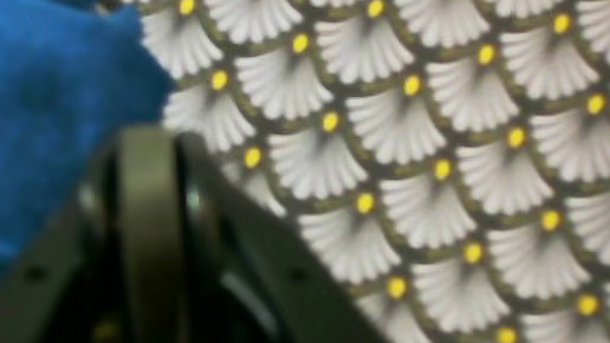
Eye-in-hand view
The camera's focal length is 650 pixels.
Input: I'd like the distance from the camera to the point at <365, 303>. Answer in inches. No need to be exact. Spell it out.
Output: eight inches
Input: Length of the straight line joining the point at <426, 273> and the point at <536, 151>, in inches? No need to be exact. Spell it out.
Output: two inches
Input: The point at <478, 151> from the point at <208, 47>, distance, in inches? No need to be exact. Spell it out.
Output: four inches
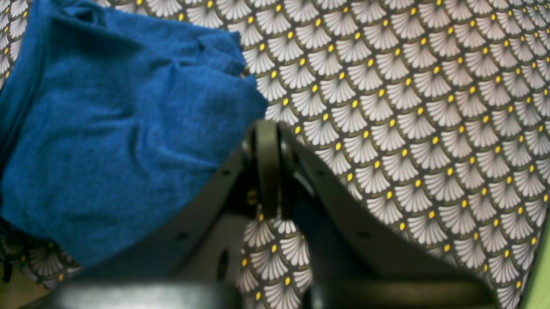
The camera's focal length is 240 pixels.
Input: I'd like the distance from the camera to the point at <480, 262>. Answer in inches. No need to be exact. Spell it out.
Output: eight inches
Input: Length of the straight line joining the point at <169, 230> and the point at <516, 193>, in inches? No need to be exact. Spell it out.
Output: eleven inches
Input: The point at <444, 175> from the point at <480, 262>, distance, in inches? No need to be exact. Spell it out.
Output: three inches
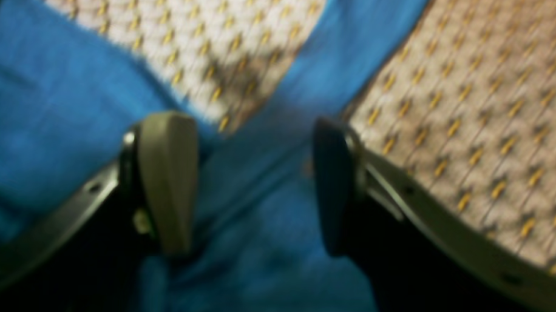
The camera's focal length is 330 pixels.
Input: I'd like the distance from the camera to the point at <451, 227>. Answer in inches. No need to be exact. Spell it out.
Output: three inches
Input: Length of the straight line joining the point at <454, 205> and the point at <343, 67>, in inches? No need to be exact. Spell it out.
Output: five inches
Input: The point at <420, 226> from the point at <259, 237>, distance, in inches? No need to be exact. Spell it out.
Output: five inches
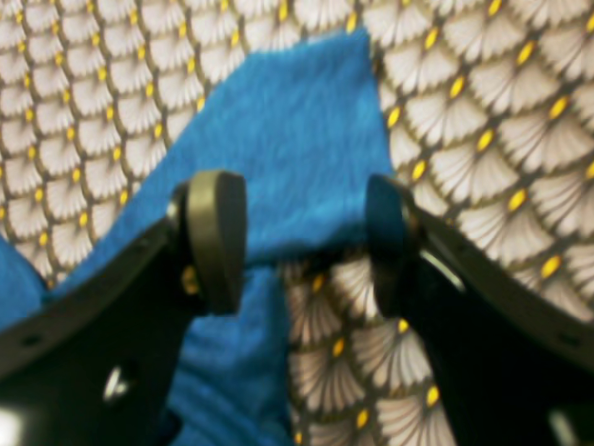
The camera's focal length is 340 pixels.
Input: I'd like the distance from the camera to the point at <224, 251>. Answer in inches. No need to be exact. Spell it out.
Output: three inches
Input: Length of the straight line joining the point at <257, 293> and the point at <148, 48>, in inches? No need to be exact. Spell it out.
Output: six inches
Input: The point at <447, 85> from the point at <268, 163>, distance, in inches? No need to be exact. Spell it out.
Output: three inches
